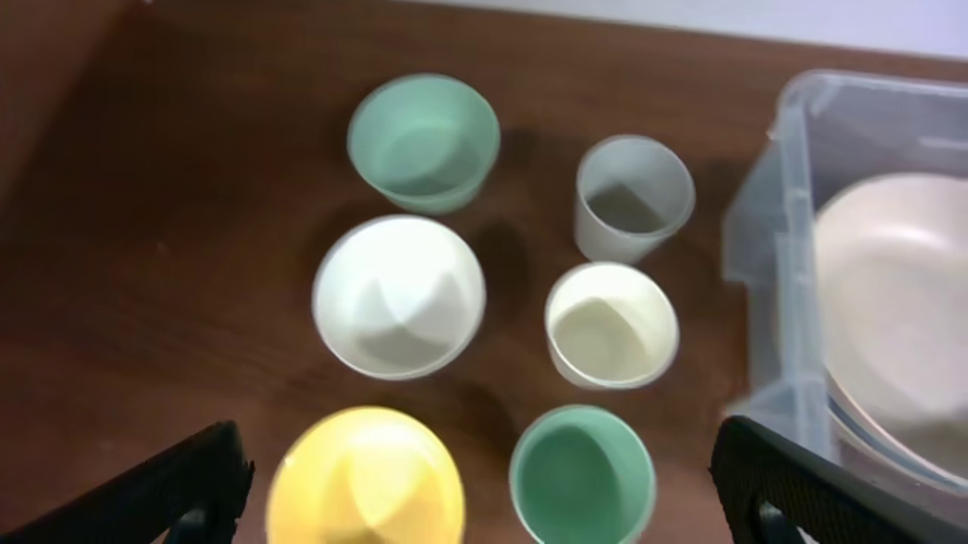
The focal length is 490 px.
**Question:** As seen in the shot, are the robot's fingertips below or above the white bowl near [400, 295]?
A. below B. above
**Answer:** A

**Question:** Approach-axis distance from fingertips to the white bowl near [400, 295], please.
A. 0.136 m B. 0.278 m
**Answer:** B

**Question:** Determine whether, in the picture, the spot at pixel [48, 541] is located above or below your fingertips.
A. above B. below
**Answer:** B

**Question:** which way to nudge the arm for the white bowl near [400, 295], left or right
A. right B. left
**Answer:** B

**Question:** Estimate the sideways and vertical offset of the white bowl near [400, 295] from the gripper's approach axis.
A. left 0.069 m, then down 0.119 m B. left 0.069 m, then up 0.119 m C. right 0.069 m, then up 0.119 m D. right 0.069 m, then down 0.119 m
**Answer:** A

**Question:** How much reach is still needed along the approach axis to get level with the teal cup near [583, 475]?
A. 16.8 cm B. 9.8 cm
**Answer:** A

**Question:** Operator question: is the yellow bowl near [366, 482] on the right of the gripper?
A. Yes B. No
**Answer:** B

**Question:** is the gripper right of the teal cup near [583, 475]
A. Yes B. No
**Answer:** B

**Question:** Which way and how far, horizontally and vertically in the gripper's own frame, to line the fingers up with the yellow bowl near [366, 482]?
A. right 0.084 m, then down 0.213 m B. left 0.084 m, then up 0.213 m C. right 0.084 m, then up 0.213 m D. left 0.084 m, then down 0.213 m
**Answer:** D

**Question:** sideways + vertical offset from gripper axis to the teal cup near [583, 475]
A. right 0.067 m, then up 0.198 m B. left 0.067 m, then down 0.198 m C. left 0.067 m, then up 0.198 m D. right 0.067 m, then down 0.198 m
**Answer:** D

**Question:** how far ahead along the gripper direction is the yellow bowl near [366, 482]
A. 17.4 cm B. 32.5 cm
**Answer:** A

